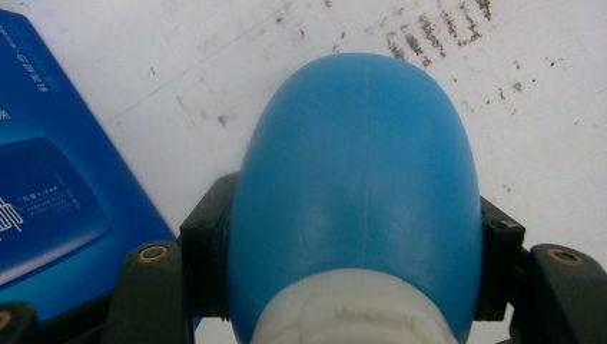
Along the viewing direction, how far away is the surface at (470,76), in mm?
The camera is 198 millimeters from the surface at (470,76).
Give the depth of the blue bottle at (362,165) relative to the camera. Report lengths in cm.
About 7.1 centimeters.
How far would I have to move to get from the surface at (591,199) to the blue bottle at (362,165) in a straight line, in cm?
It comes to 23.4 centimeters.
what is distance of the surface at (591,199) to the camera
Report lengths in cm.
I'd say 21.3 centimeters.
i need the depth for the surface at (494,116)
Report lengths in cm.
Maybe 20.3 centimeters.
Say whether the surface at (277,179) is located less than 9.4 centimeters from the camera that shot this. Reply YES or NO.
YES
